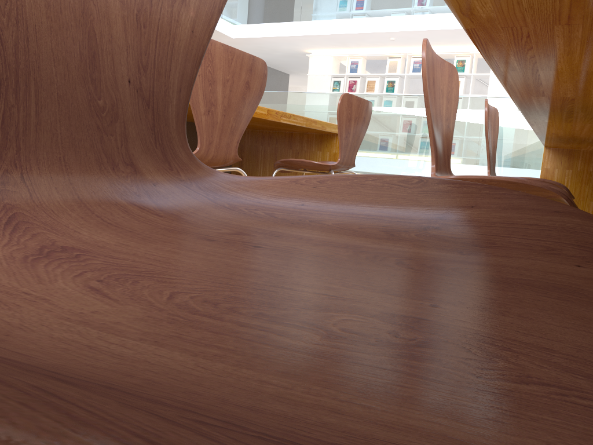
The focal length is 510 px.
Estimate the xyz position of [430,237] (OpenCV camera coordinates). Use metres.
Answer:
(0.08, 0.01, 0.30)

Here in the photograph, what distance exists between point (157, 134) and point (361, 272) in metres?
0.19

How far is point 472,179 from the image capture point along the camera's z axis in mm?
1075

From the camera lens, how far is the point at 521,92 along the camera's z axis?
0.92 metres

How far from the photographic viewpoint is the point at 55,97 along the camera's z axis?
0.27 metres

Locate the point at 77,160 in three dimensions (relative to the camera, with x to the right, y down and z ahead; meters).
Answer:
(-0.12, -0.03, 0.27)

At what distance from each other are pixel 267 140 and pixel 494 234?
9.39 feet

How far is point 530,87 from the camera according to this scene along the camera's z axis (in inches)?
33.8

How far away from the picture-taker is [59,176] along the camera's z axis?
261mm

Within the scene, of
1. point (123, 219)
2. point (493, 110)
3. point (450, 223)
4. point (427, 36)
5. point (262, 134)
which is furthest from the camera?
point (427, 36)

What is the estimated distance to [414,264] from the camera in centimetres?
23

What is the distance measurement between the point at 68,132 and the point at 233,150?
4.13 ft

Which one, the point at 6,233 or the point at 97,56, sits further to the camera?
the point at 97,56

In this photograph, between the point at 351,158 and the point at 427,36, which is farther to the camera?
the point at 427,36

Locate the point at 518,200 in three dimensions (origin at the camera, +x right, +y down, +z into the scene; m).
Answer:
(0.15, -0.01, 0.34)

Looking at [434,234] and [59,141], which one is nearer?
[59,141]

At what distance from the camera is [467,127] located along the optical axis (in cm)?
274

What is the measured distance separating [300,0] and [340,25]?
920mm

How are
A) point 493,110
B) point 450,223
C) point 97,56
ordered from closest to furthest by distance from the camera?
point 97,56, point 450,223, point 493,110

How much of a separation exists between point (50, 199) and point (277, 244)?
11 centimetres

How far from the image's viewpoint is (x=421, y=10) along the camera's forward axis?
740 cm

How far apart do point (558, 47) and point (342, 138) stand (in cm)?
163

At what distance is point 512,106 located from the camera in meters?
2.64
